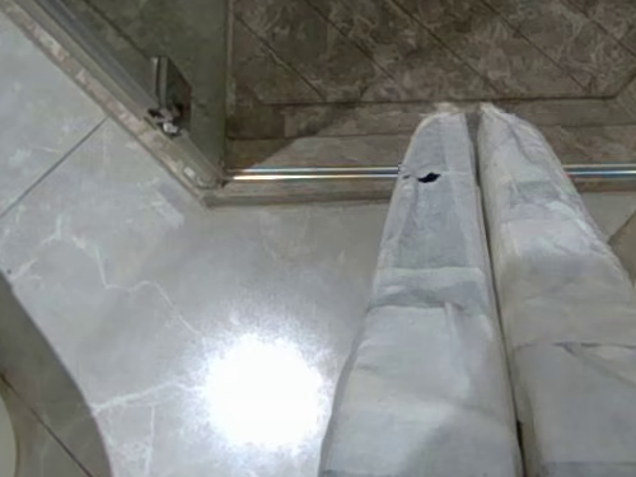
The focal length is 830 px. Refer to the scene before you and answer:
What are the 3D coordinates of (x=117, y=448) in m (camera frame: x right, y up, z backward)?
(-0.233, -0.247, -1.031)

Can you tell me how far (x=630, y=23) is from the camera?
3.387 ft

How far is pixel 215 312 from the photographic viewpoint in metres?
1.045

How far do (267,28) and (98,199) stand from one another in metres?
0.307

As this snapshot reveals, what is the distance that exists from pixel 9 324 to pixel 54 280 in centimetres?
7.4

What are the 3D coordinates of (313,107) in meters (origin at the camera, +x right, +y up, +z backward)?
(-0.003, 0.167, -1.058)

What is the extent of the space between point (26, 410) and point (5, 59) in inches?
17.94

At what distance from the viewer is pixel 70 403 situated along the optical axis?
1046 mm

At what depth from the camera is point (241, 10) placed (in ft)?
3.565

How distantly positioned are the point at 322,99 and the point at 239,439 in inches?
16.80

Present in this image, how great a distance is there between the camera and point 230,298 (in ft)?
3.431

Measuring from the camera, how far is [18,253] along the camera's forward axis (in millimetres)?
1084

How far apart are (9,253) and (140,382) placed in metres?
0.235

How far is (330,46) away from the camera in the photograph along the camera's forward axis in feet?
3.502

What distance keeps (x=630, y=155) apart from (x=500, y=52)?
0.210m

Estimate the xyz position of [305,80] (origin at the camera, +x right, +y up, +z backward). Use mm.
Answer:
(-13, 202, -1064)

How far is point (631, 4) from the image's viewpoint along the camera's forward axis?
1036 millimetres

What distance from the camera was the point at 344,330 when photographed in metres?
1.023
